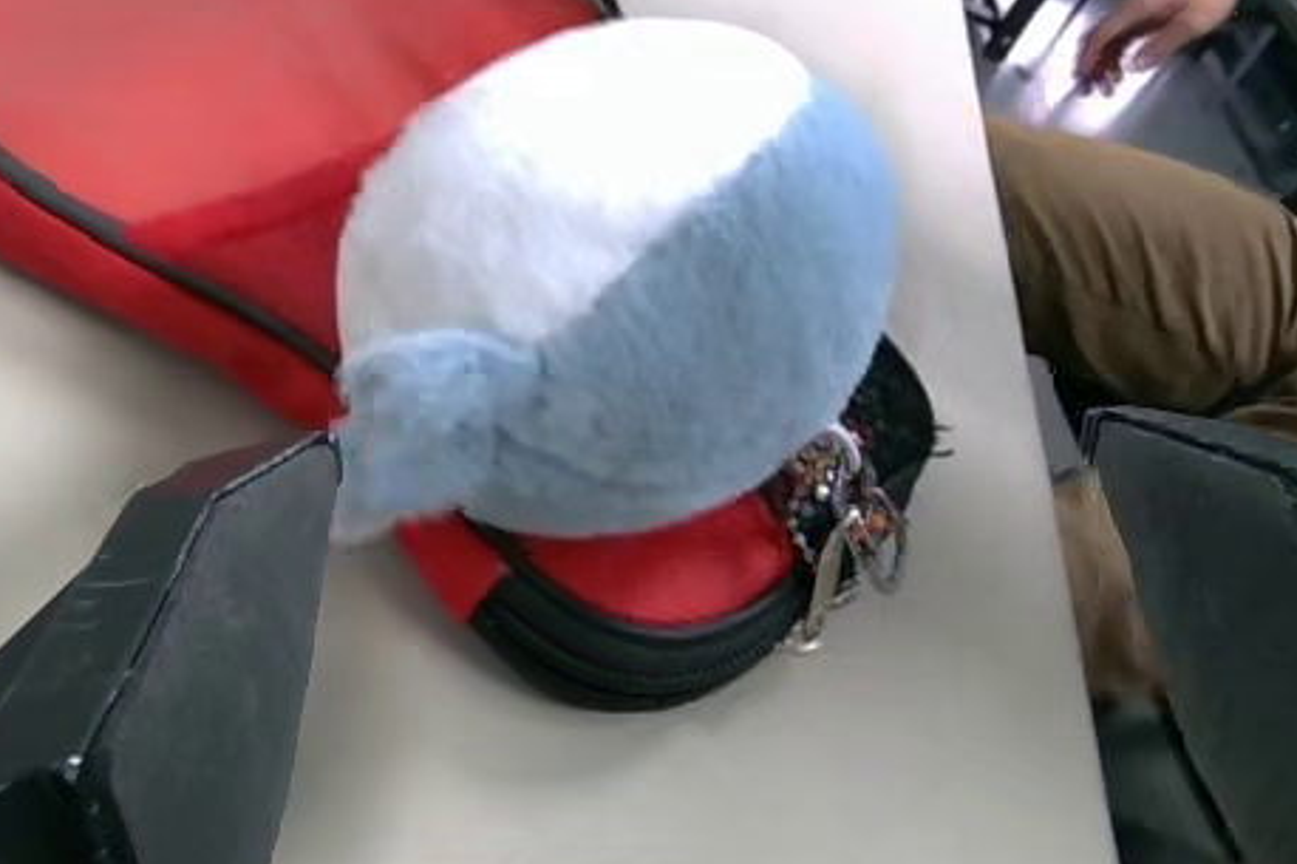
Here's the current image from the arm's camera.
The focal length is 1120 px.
[request] How broad is the soft plush toy?
[reply] 78 millimeters
